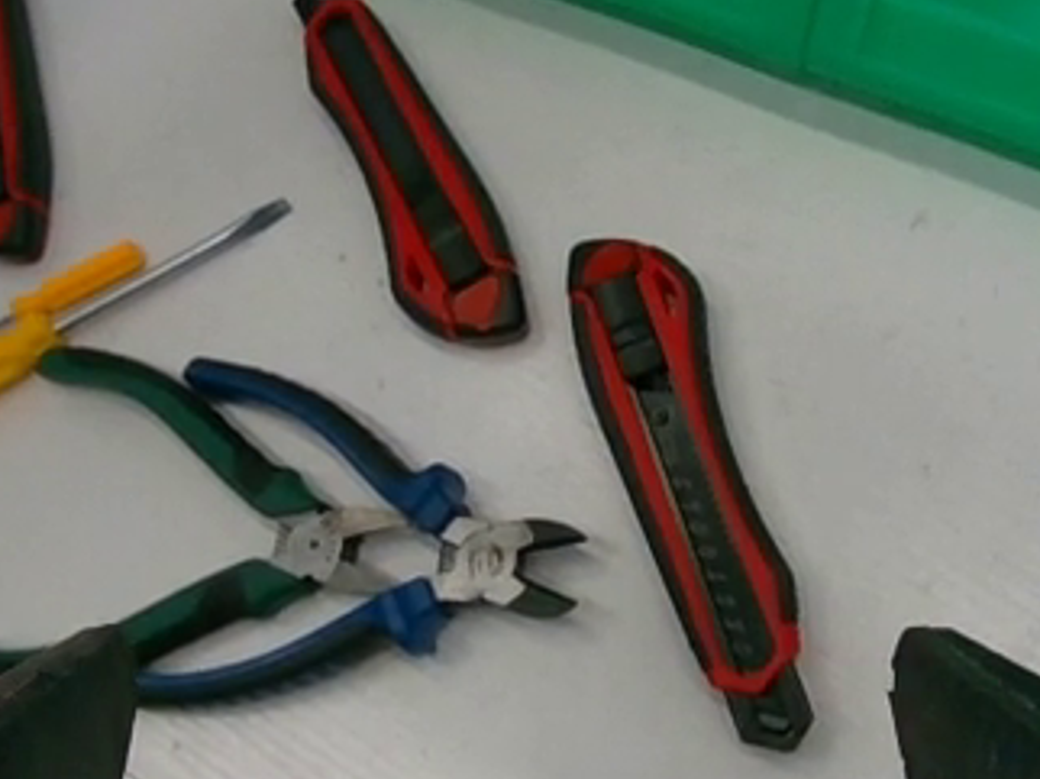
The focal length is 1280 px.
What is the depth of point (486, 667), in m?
0.365
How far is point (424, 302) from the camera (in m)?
0.389
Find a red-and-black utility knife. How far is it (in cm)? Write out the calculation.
Position in the image: (641, 315)
Endpoints: (613, 241), (774, 749)
Apparent size = sqrt((774 - 613)**2 + (749 - 241)**2) = 533 px
Actual size ~ 15.3 cm
Distance from the camera = focal length * actual size / apparent size = 1280 * 15.3 / 533 = 36.7 cm
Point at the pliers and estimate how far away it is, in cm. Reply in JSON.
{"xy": [324, 538], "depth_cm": 37.7}
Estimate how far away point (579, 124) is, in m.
0.412
